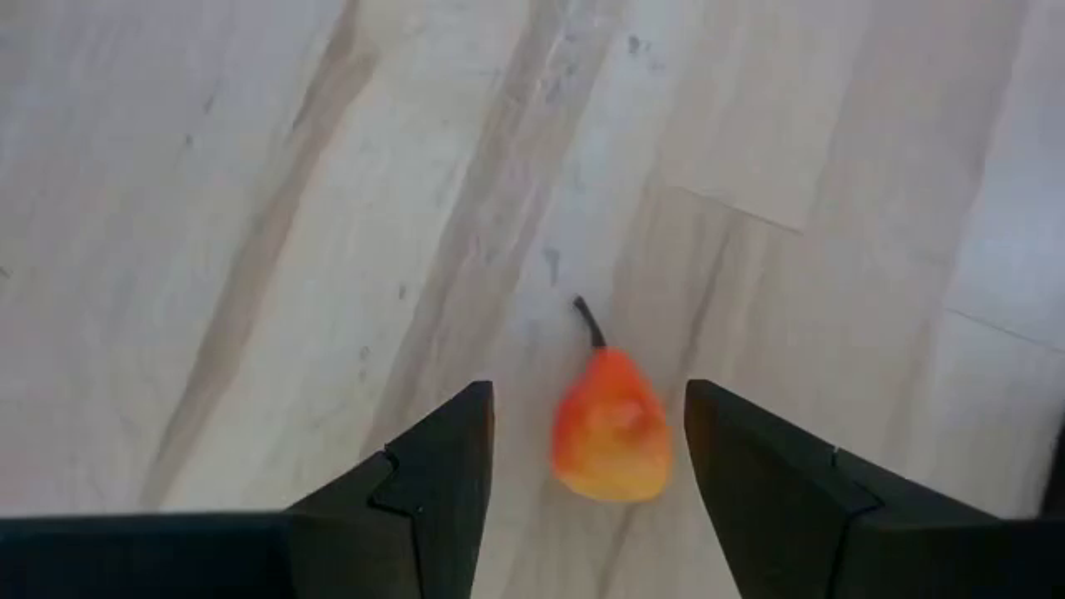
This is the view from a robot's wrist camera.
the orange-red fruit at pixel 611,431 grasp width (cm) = 2.5
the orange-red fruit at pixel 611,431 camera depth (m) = 0.117
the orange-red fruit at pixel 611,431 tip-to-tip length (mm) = 36
